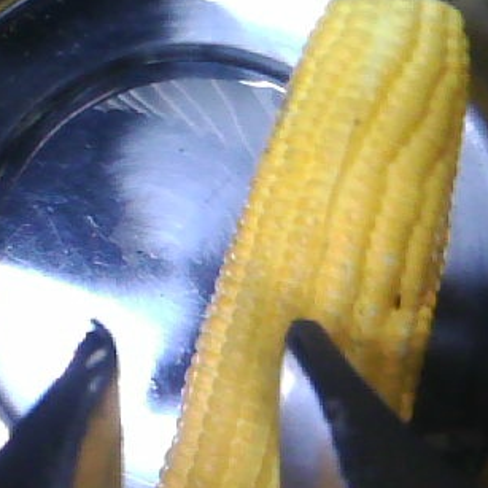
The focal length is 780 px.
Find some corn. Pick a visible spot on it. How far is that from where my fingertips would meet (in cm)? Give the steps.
Where the fingertips would meet: pixel (196, 383), depth ~ 11.7 cm
Corn: pixel (339, 244), depth ~ 15.2 cm
Forward = object depth - fingertip depth = 15.2 - 11.7 = 3.5 cm
Right of the fingertips ~ 2.8 cm
Down from the fingertips ~ -1.8 cm
Straight-line distance = sqrt(forward**2 + right**2 + down**2) = sqrt(3.5**2 + 2.8**2 + (-1.8)**2) = 4.8 cm
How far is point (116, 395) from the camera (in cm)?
10.6
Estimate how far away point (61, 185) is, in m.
0.233
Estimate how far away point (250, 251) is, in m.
0.161
